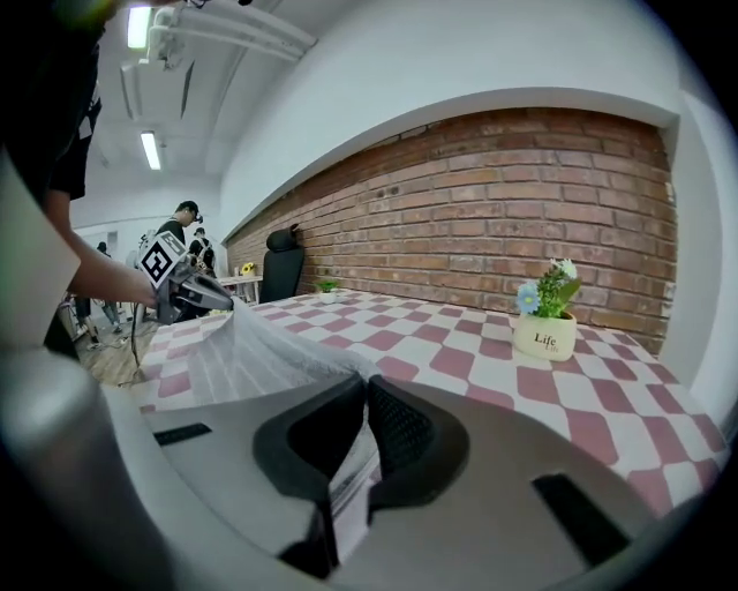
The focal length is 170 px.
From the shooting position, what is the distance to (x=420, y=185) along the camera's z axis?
0.590 meters

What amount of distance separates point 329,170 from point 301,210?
359 millimetres

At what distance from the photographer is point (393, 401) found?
80 millimetres

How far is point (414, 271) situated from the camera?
0.667 metres

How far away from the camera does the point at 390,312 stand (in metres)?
0.537

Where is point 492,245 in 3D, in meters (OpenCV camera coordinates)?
(0.389, -0.146, 0.476)

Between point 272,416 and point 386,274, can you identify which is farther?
point 386,274

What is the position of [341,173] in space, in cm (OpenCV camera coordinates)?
(-15.0, -62.9, 82.3)

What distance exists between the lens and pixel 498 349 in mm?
288

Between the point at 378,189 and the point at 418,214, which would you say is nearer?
the point at 418,214

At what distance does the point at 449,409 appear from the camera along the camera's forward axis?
63 millimetres

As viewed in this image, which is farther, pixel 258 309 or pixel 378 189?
pixel 378 189

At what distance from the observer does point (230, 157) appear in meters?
2.297

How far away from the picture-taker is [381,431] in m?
0.090

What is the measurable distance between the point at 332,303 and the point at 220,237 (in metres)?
4.056

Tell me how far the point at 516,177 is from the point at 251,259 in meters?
2.542

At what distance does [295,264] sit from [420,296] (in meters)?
0.757

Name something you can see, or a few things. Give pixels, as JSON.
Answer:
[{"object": "towel", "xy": [248, 348]}]
